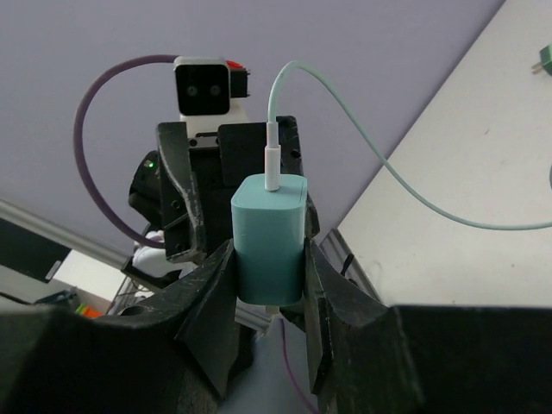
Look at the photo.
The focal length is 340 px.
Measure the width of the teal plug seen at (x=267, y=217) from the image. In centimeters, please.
Roughly 2.6 centimeters.
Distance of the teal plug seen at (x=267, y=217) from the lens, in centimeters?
It's about 12.0 centimeters away.
